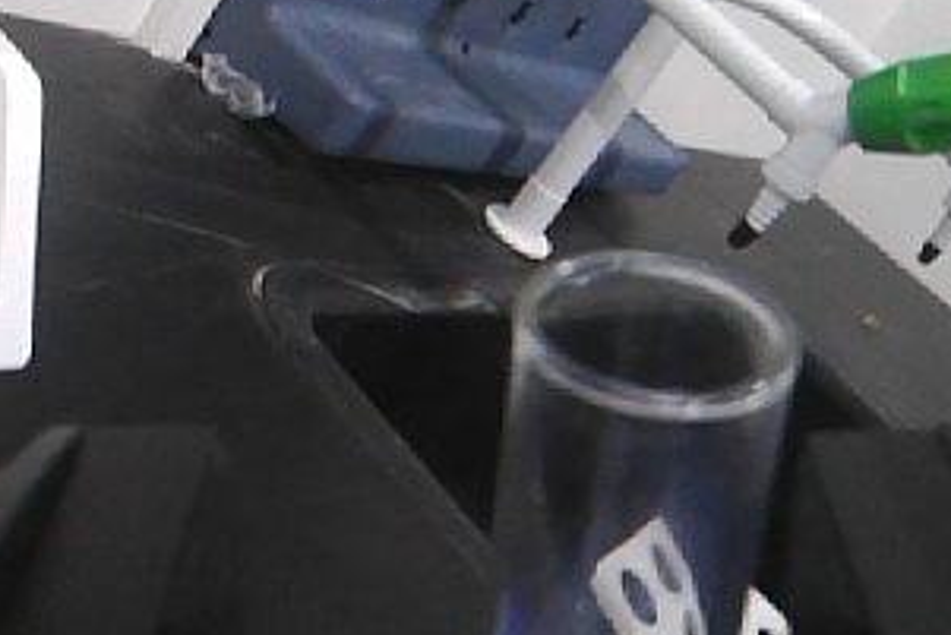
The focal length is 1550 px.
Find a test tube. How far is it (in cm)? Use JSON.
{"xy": [649, 396], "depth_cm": 11.9}
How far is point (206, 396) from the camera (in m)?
0.564
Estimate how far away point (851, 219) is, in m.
1.499
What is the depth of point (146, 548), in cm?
9.6
